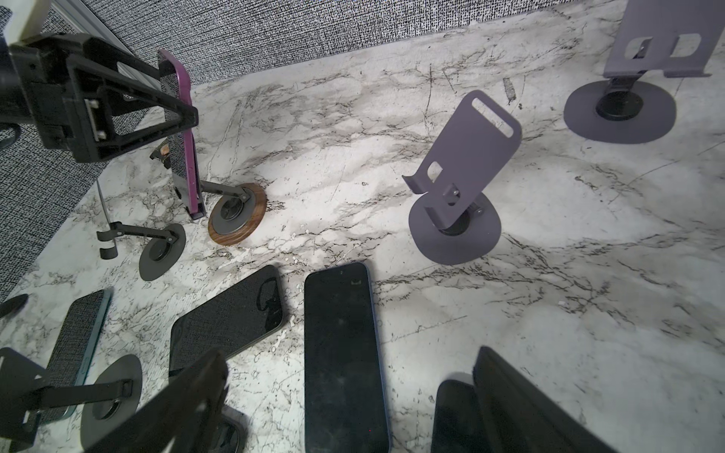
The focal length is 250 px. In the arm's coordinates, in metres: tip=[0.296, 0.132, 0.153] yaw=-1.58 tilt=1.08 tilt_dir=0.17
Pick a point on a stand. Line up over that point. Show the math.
Stand: pixel (454, 221)
Spot straight below the gripper: (409, 384)
Offset right in the image ≈ 0.056 m
Offset up in the image ≈ 0.099 m
Image right, in the arm's axes = (cos(yaw), sin(yaw)) = (cos(-1.58), sin(-1.58)) = (-0.009, -1.000)
Image up, in the arm's axes = (-sin(yaw), cos(yaw)) = (1.000, -0.009)
Move = offset right × image right + offset up × image up = 0.056 × (-0.009, -1.000) + 0.099 × (1.000, -0.009) = (0.098, -0.057) m
New position = tip + move = (0.296, 0.132) + (0.098, -0.057) = (0.394, 0.075) m
Length of the move = √(0.098² + (-0.057)²) = 0.113 m
Lined up to begin with (within 0.02 m)? 0.113 ≥ 0.02, so no
